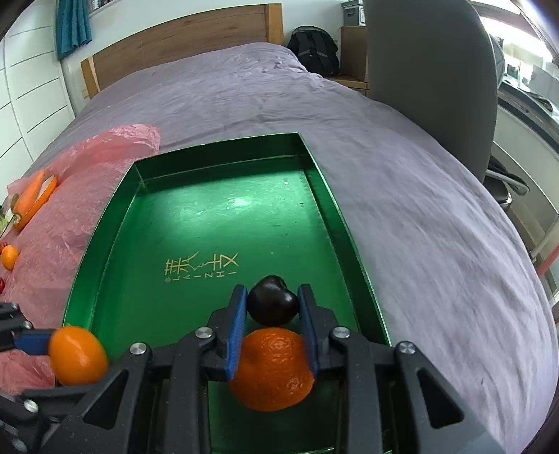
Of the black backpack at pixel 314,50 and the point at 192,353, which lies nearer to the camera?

the point at 192,353

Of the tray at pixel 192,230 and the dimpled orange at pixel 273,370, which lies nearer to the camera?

the dimpled orange

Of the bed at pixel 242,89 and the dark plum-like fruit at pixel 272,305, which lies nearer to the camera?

the dark plum-like fruit

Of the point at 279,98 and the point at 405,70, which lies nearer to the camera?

the point at 405,70

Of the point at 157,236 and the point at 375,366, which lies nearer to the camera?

the point at 375,366

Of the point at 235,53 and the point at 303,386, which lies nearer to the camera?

the point at 303,386

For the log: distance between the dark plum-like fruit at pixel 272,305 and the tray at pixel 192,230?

11.7 cm

